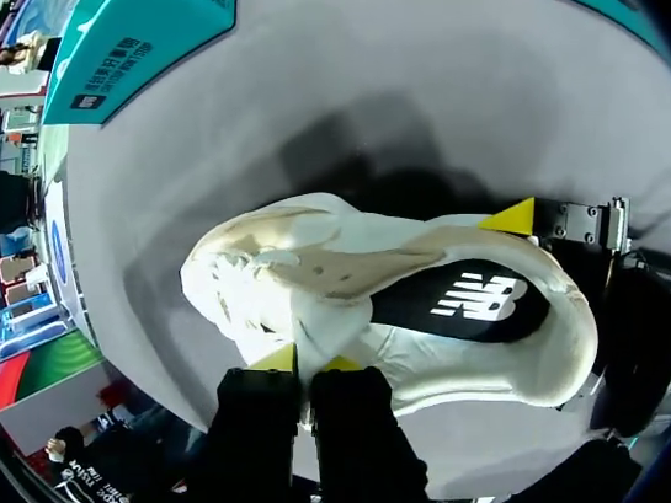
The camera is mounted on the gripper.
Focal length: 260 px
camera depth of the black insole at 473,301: 13.9 centimetres
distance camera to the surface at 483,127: 14.7 centimetres
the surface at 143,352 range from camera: 38.7 centimetres
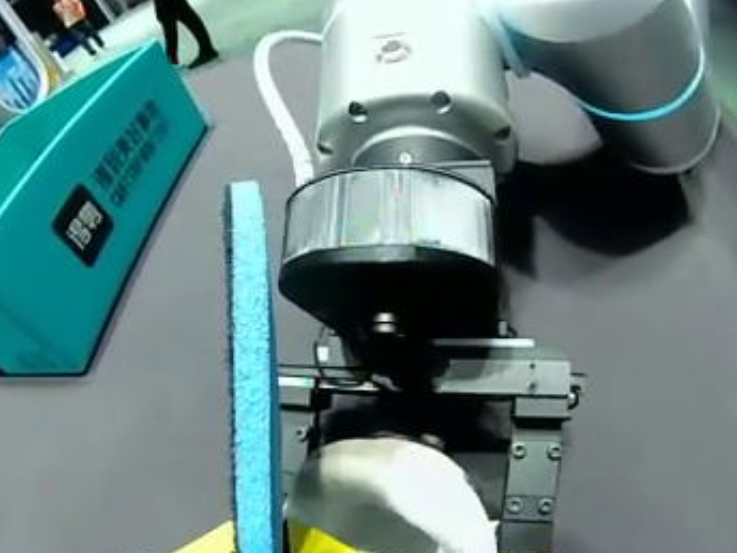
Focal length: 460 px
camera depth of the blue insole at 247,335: 8.6 centimetres
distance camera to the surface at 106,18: 586.1 centimetres
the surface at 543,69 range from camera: 21.8 centimetres
